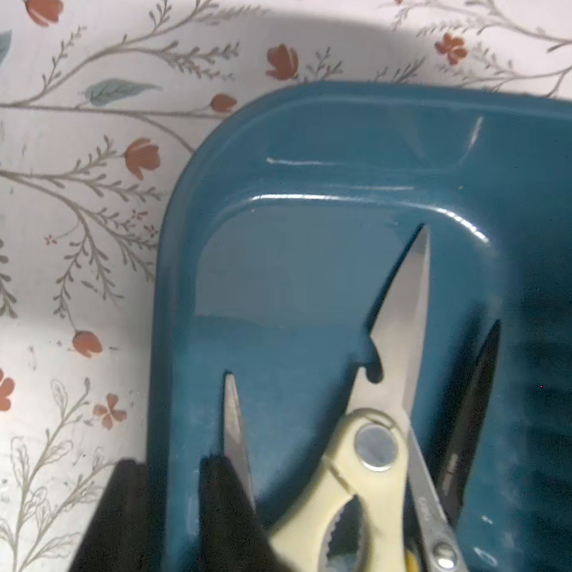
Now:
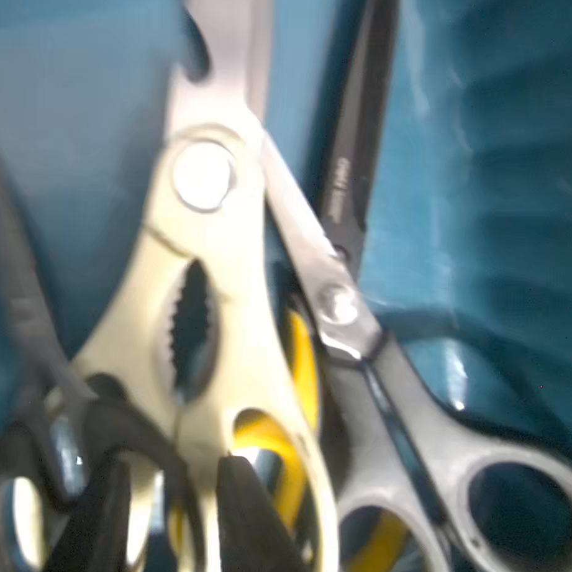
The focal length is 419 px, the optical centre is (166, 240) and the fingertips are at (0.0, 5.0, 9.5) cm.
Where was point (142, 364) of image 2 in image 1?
[312, 563]
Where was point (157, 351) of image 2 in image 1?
[321, 557]
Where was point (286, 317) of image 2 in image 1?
[408, 556]
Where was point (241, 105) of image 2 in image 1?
[399, 406]
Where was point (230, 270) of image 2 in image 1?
[383, 513]
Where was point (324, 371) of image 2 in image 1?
out of view
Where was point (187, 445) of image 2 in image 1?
out of view
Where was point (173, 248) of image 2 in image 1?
[344, 484]
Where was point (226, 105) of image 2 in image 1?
[390, 403]
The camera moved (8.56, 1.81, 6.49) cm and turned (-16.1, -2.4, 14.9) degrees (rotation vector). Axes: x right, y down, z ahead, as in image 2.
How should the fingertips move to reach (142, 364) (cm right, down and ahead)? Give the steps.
Same point in image 1: (312, 563)
Lens distortion: small
Without the rotation = (312, 563) rotated by (16.1, 2.4, -14.9) degrees = (365, 368)
Shift in x = 365 - 142 = 223 px
Pixels from centre = 365 - 166 = 199 px
Depth = (focal length · move right - pixels from centre · move ahead) / shift = (419 · 8.56 - 199 · 6.49) / 223 = (3586.64 - 1291.51) / 223 = 2295.13 / 223 = 10.3 cm
Right of the camera ≈ -0.6 cm
Down from the camera ≈ 2.8 cm
Offset = (right, down, depth) - fingertips = (-0.6, 2.8, 10.3) - (0.0, 5.0, 9.5) = (-0.6, -2.2, 0.8) cm
Between the fingers? no
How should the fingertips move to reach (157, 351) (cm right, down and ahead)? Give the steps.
Same point in image 1: (321, 557)
Lens distortion: small
Without the rotation = (321, 557) rotated by (16.1, 2.4, -14.9) degrees = (372, 362)
Shift in x = 372 - 157 = 215 px
Pixels from centre = 372 - 166 = 206 px
Depth = (focal length · move right - pixels from centre · move ahead) / shift = (419 · 8.56 - 206 · 6.49) / 215 = (3586.64 - 1336.94) / 215 = 2249.7 / 215 = 10.5 cm
Right of the camera ≈ -0.2 cm
Down from the camera ≈ 2.6 cm
Offset = (right, down, depth) - fingertips = (-0.2, 2.6, 10.5) - (0.0, 5.0, 9.5) = (-0.2, -2.4, 1.0) cm
Between the fingers? no
